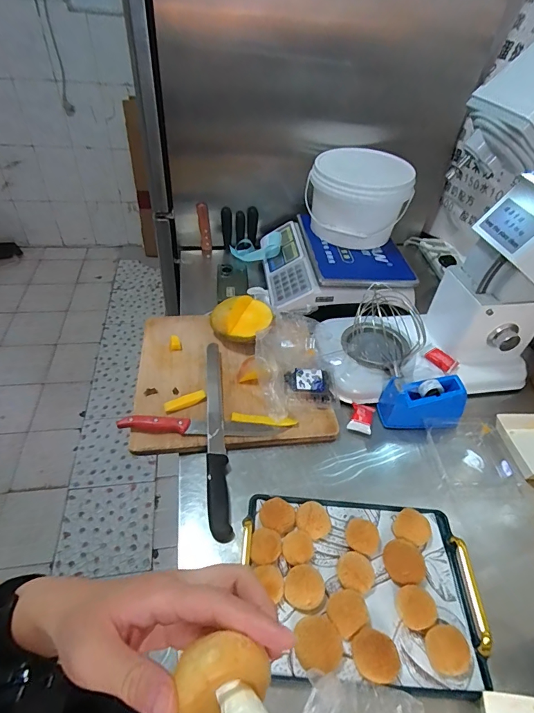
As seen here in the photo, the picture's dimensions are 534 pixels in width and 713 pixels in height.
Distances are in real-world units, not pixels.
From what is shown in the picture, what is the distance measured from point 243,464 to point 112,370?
1.25 metres

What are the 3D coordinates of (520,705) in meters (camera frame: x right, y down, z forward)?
(0.279, 0.384, 0.436)

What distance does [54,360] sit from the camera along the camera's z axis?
1707 millimetres

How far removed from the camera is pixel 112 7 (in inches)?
55.75

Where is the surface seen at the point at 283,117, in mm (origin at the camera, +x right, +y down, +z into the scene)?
(58, -816, 1338)

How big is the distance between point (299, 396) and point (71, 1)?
5.660 feet

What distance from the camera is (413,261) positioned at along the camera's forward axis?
1201 millimetres

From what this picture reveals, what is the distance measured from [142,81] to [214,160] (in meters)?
0.54

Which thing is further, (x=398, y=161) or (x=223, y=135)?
(x=223, y=135)

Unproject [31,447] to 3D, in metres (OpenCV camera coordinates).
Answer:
(-0.868, 0.334, 1.448)

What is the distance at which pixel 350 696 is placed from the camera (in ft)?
1.43

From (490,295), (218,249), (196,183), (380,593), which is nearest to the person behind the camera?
(380,593)

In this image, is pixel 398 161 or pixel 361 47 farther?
pixel 361 47

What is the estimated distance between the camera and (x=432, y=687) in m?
0.45

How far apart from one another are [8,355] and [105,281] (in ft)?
2.05

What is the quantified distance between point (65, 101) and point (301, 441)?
6.094ft

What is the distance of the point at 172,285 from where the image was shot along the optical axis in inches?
45.03

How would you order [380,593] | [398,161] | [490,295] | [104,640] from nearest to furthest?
[104,640] < [380,593] < [490,295] < [398,161]

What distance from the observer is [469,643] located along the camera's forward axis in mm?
478

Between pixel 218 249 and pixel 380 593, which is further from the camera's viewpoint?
pixel 218 249

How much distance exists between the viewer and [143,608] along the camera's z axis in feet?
0.73

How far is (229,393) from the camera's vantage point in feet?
2.41

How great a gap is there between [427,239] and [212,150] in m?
0.83
